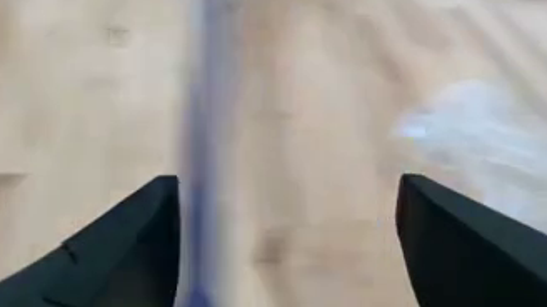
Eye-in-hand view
**depth of the strip near (207, 102)
Reply in plain English.**
Along the camera's viewing axis, the strip near (207, 102) is 40.1 cm out.

**For the strip near (207, 102), what's the left/right correction for the gripper? Reply in plain English.**
Seen from the wrist camera, the strip near (207, 102) is offset from the fingertips by 3.6 cm to the left.

